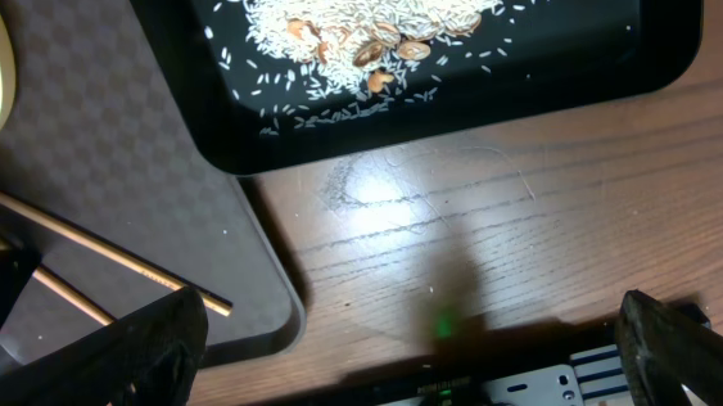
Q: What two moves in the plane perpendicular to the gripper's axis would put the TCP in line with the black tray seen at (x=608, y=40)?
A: Right 116 millimeters / up 41 millimeters
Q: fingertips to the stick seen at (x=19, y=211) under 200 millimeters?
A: No
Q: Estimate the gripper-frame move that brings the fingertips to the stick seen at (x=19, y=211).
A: Left 283 millimeters / down 80 millimeters / forward 188 millimeters
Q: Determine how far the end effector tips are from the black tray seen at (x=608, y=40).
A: 218 millimeters
